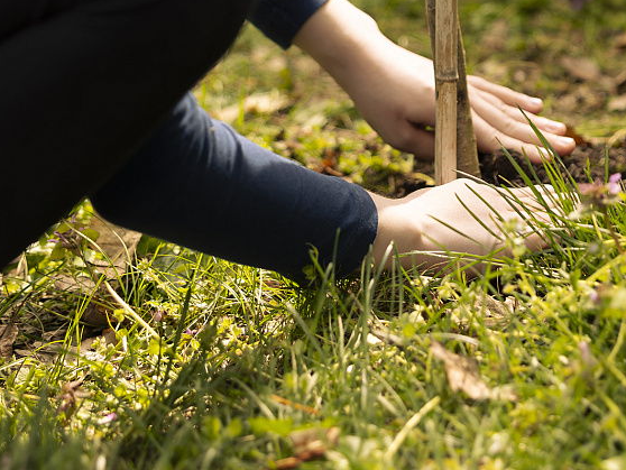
A string stretched from the brown leaf on grass near (466, 375) to the surface at (162, 14) would measure 30 cm.
In this image, the depth of the brown leaf on grass near (466, 375) is roughly 61 cm.
A straight line from the surface at (129, 93) to the surface at (123, 138) would be 3 cm long.
